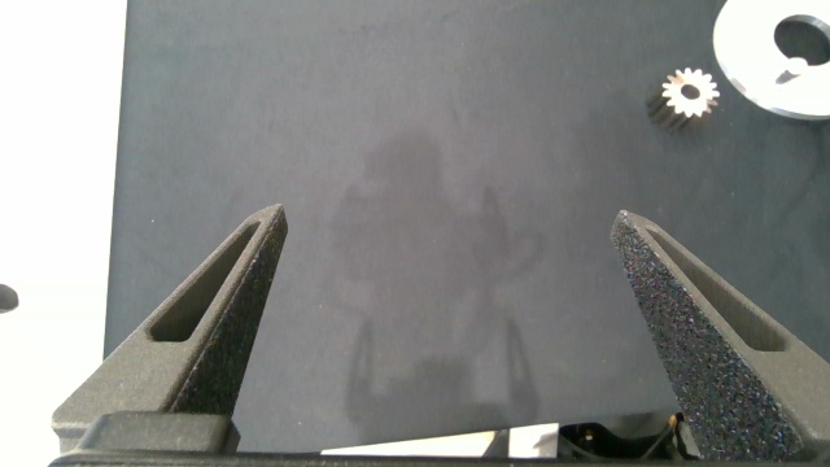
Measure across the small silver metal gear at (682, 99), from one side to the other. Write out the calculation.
Physical span ≈ 4.0 cm
Edge pixels: (667, 75), (694, 118)
Span in the image = sqrt((694 - 667)^2 + (118 - 75)^2) = 51 px
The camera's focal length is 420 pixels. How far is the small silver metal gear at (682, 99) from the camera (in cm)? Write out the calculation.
Depth = focal length * physical span / span in the image = 420 * 4.0 / 51 = 32.9 cm
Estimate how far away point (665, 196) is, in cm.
33.4
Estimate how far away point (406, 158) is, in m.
0.35
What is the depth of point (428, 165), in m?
0.35
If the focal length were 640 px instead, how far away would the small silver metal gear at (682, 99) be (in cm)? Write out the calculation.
Depth = focal length * physical span / span in the image = 640 * 4.0 / 51 = 50.2 cm
